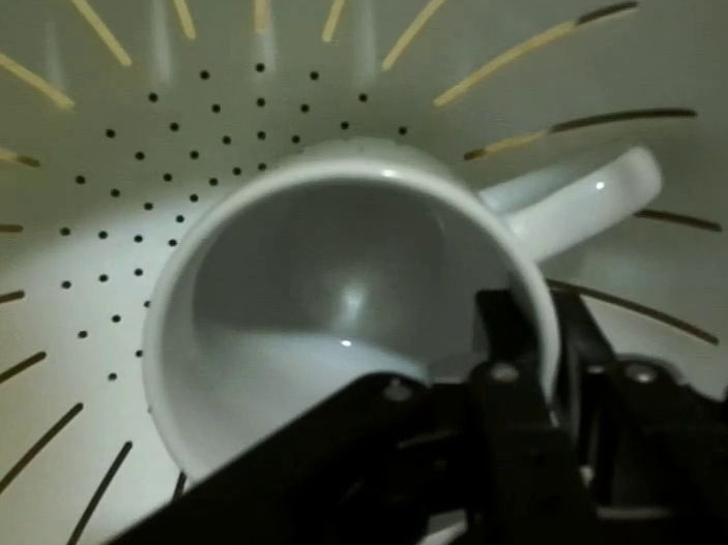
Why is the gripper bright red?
The gripper isn't bright red; it's black.
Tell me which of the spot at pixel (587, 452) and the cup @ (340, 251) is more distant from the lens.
the cup @ (340, 251)
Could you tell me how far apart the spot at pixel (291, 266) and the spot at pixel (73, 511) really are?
9.8 centimeters
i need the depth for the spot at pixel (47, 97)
21.0 centimeters
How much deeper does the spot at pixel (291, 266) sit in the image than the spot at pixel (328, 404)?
10.0 centimeters
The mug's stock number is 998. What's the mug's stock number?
998
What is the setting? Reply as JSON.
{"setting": "inside a pale, colander-like container", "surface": "smooth, with small round holes and long slots"}
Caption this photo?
A black robotic gripper grasps the rim of a white mug inside a pale container with holes and slots.
